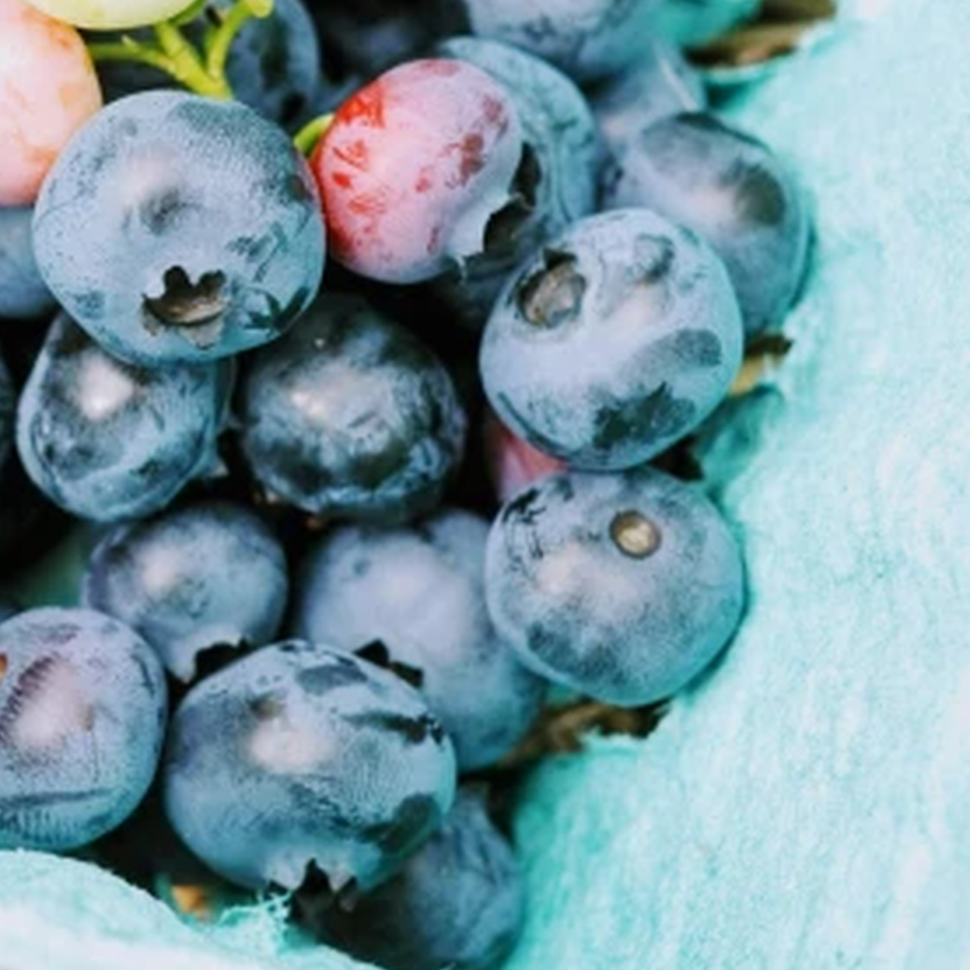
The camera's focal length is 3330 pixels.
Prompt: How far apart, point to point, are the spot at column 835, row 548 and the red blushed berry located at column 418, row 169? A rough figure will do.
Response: 3 centimetres

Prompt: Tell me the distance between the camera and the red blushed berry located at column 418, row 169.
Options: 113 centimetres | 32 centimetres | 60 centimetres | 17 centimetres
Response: 17 centimetres

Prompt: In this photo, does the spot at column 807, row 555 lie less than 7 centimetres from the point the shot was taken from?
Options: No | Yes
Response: No

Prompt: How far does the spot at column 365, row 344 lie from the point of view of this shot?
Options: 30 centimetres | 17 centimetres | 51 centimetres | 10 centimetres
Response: 17 centimetres

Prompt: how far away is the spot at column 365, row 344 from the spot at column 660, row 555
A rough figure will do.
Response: 2 centimetres

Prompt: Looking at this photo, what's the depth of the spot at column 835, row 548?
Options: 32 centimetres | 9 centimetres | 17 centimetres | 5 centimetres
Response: 17 centimetres

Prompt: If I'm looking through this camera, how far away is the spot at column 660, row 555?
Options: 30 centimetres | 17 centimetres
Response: 17 centimetres

